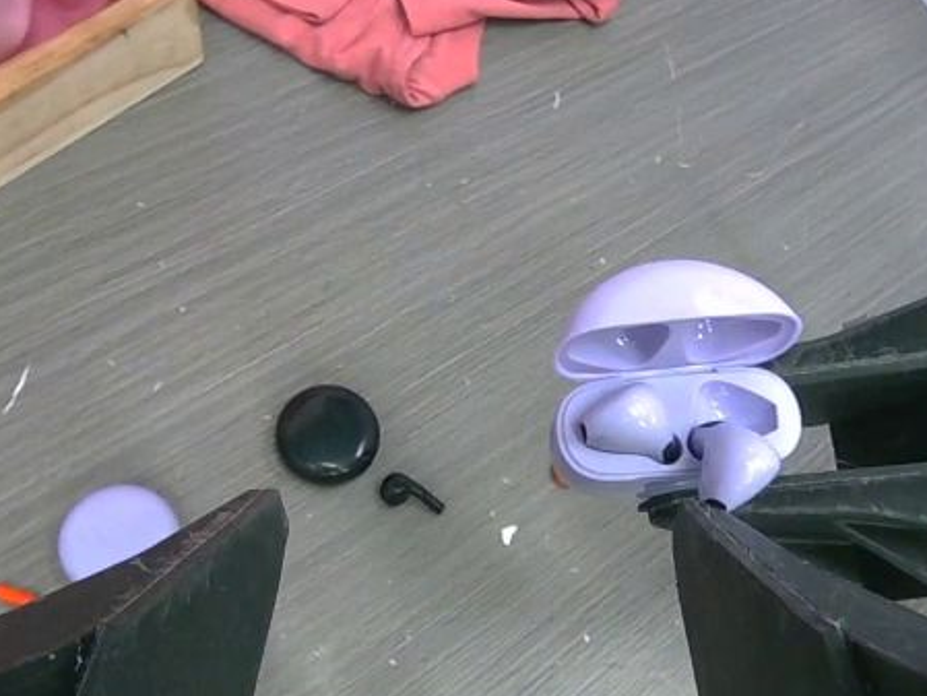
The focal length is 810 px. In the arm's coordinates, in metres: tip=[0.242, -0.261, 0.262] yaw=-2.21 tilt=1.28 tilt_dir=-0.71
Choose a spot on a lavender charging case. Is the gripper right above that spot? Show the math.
Lavender charging case: at (682, 327)
Where the gripper would land: (360, 650)
Gap right in the picture ≈ 0.033 m
Gap up in the picture ≈ 0.031 m
Picture right, in the arm's axes = (cos(yaw), sin(yaw)) = (cos(-2.21), sin(-2.21)) = (-0.597, -0.803)
Picture up, in the arm's axes = (-sin(yaw), cos(yaw)) = (0.803, -0.597)
Move = gap right × picture right + gap up × picture up = 0.033 × (-0.597, -0.803) + 0.031 × (0.803, -0.597) = (0.005, -0.045) m
New position = tip + move = (0.242, -0.261) + (0.005, -0.045) = (0.247, -0.306) m
Distance to move = √(0.005² + (-0.045)²) = 0.045 m
Lined up (within 0.02 m)? 0.045 ≥ 0.02, so no
